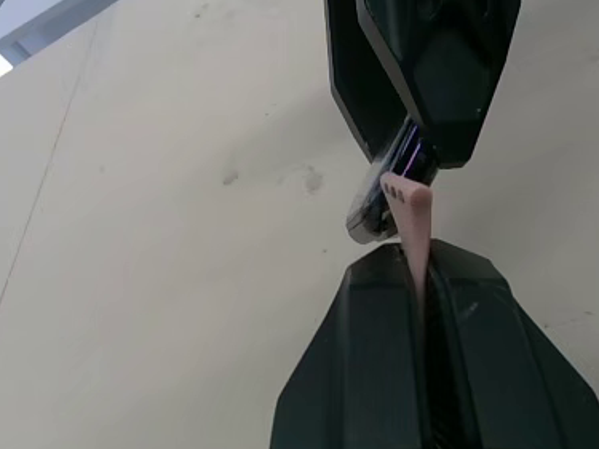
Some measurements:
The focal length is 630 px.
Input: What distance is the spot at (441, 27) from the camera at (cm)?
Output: approximately 9.7 centimetres
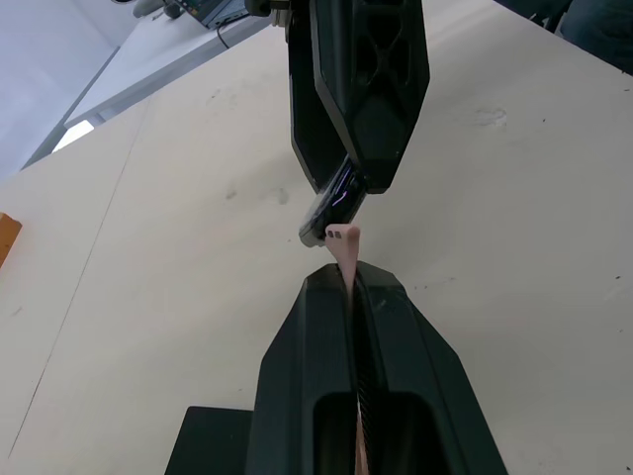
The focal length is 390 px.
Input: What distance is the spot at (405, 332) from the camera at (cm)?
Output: approximately 6.9 centimetres
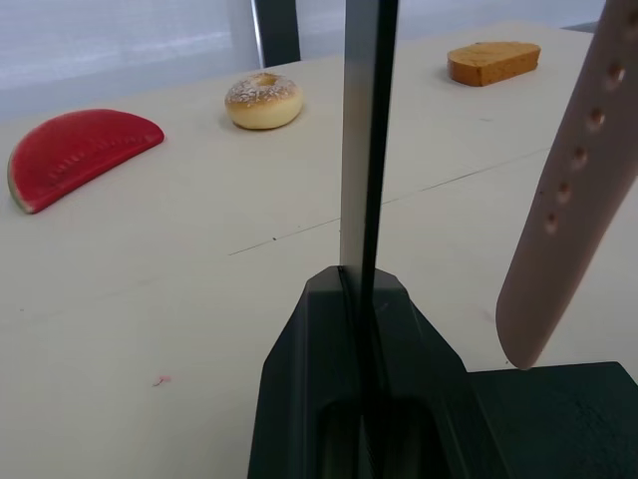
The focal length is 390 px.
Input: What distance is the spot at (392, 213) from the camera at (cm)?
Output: approximately 26.3 centimetres
